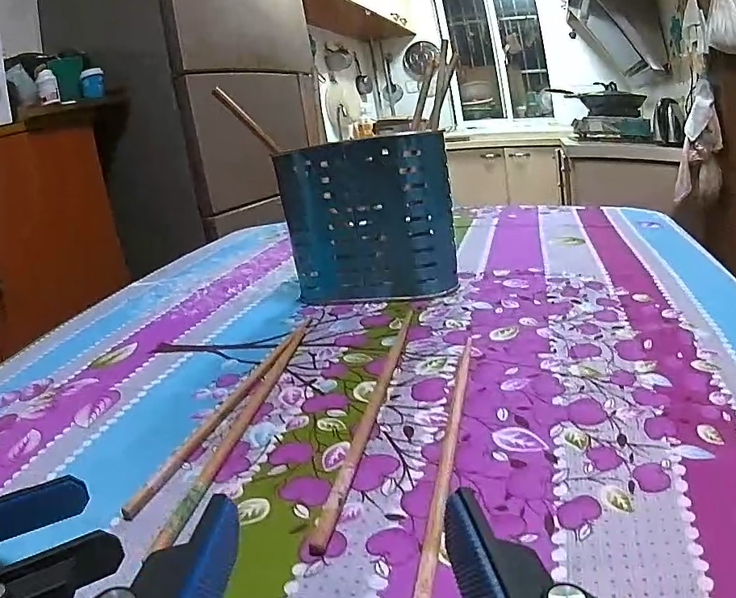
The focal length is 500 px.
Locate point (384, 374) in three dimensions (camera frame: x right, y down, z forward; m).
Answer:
(0.010, 0.044, 0.293)

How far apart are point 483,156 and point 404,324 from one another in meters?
2.971

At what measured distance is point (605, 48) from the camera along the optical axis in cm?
235.3

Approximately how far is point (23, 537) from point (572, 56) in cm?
374.0

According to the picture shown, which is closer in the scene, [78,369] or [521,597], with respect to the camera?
[521,597]

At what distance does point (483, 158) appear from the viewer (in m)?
3.081

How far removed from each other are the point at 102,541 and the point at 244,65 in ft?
4.038

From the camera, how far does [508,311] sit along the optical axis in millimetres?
367

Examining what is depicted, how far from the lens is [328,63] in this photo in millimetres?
2810

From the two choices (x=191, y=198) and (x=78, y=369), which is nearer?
(x=78, y=369)

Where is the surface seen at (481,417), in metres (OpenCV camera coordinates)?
(0.058, 0.058, 0.240)

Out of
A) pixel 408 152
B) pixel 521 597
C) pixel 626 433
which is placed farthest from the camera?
pixel 408 152

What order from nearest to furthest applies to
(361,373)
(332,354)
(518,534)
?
(518,534), (361,373), (332,354)

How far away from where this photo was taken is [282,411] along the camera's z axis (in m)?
0.275

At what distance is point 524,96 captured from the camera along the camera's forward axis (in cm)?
336.9

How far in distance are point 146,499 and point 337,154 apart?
28.7 centimetres

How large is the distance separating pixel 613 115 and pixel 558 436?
7.369 ft

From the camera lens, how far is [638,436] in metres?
0.204

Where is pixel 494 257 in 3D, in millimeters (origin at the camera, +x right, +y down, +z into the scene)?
(131, -45, 507)

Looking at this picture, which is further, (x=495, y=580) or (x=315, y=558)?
(x=315, y=558)

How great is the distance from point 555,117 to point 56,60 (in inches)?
128.39

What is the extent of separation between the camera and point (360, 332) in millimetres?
366

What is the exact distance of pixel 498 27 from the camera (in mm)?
3215
